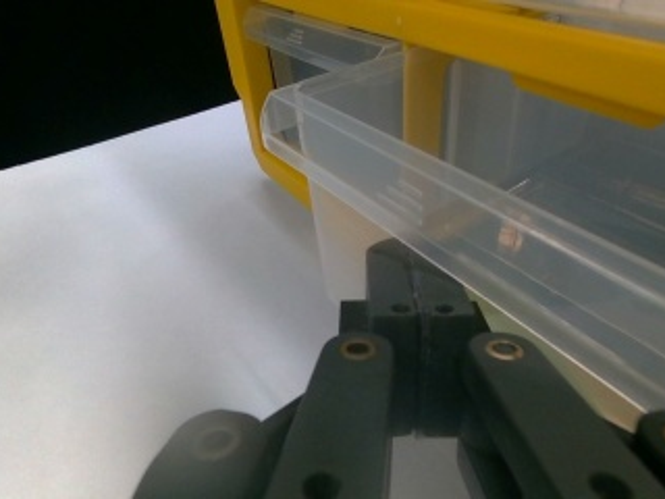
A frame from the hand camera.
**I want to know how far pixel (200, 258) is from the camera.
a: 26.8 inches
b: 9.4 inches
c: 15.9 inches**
b

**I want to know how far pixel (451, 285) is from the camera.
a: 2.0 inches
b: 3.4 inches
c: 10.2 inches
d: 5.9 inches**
b

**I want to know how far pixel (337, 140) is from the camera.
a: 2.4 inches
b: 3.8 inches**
b

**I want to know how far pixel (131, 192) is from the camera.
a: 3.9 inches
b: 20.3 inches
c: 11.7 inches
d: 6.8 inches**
c

